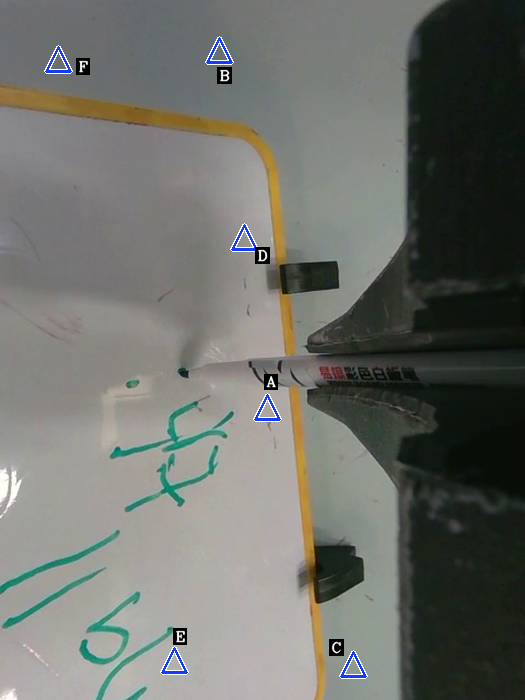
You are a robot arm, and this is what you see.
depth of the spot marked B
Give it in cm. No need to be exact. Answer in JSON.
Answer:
{"value_cm": 23}
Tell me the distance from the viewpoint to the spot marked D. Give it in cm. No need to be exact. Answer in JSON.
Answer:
{"value_cm": 21}
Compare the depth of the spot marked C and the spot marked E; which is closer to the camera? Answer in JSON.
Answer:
{"value": "spot marked E"}
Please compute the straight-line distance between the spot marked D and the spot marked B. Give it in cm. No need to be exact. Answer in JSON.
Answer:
{"value_cm": 10}
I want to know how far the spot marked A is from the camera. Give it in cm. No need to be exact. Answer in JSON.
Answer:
{"value_cm": 22}
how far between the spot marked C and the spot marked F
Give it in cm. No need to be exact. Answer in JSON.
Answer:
{"value_cm": 37}
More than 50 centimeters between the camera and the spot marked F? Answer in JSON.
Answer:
{"value": false}
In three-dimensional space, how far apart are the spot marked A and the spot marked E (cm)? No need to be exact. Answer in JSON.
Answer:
{"value_cm": 11}
